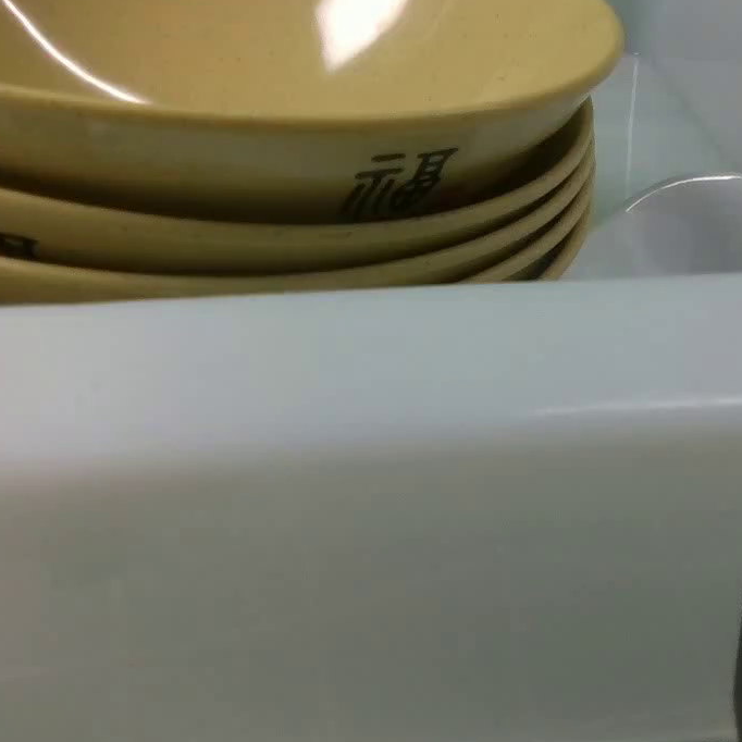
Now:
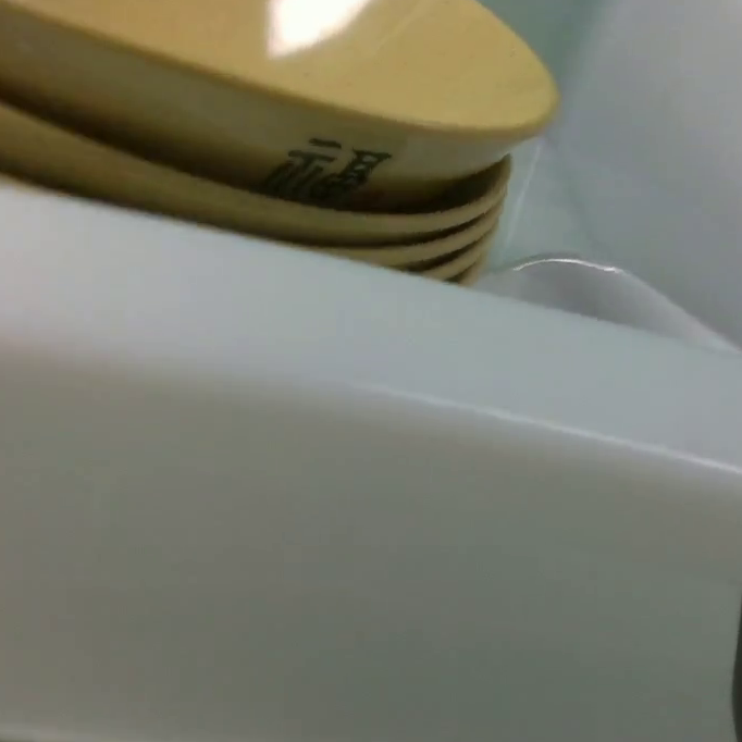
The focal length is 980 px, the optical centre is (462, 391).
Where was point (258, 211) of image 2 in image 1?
[342, 239]
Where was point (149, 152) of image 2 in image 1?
[226, 212]
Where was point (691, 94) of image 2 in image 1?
out of view
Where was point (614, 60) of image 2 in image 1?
out of view
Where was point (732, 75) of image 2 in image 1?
out of view
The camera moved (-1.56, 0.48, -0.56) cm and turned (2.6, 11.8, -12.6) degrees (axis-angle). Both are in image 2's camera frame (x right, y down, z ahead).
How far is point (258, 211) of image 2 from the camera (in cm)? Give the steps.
Same point in image 1: (342, 239)
Lens distortion: small
With the camera's turn undone = (342, 239) rotated by (-2.6, -11.8, 12.6) degrees = (165, 232)
Disparity in x = 165 - 258 = -93 px
Pixels from centre = 165 - 462 = -297 px
Depth = (focal length · move right - pixels from centre · move ahead) / disparity = (980 · (-1.56) - (-297) · (-0.56)) / (-93) = (-1528.8 - 166.32) / (-93) = -1695.12 / (-93) = 18.2 cm
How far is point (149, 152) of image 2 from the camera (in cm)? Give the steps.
Same point in image 1: (226, 212)
Lens distortion: small
With the camera's turn undone = (226, 212) rotated by (-2.6, -11.8, 12.6) degrees = (47, 174)
Disparity in x = 47 - 149 = -102 px
Pixels from centre = 47 - 462 = -415 px
Depth = (focal length · move right - pixels from centre · move ahead) / disparity = (980 · (-1.56) - (-415) · (-0.56)) / (-102) = (-1528.8 - 232.4) / (-102) = -1761.2 / (-102) = 17.3 cm
